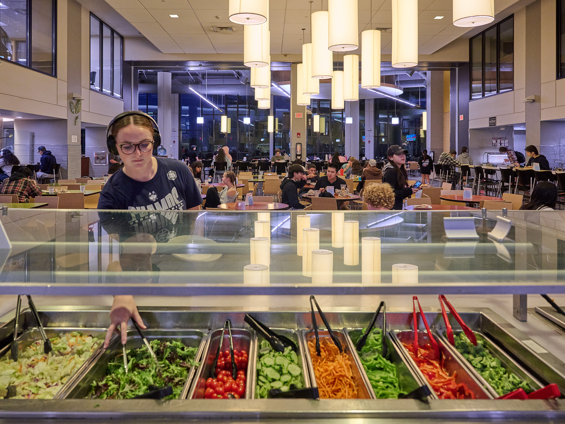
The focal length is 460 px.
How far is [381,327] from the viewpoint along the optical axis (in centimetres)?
159

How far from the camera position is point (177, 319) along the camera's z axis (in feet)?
5.32

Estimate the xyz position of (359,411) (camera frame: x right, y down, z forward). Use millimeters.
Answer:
(164, 428, 989)

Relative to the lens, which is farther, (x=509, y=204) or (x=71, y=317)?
(x=509, y=204)

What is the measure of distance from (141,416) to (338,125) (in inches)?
889

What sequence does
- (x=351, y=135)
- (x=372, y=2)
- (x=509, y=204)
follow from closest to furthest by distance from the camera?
(x=509, y=204), (x=372, y=2), (x=351, y=135)

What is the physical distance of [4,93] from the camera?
9.16m

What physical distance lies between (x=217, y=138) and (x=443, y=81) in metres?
10.7

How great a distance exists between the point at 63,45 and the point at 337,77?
8.05 metres

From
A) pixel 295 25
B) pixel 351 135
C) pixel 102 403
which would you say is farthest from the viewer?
pixel 351 135

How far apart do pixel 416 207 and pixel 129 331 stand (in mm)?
4026

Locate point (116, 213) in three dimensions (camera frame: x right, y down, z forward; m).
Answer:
(-0.68, 0.01, 1.88)

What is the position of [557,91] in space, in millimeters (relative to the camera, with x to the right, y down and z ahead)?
(6755, -2960, 11394)

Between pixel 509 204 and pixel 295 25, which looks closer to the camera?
pixel 509 204

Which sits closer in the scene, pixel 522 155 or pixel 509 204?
pixel 509 204

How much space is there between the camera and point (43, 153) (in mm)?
11296

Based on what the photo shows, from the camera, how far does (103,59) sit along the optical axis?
13.9 meters

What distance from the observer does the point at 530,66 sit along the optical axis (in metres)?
12.3

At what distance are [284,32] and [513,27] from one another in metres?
6.42

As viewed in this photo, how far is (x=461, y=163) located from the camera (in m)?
13.9

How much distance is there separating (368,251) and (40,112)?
11.2 metres

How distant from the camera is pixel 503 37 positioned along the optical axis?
44.0 feet

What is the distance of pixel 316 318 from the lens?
5.36 feet
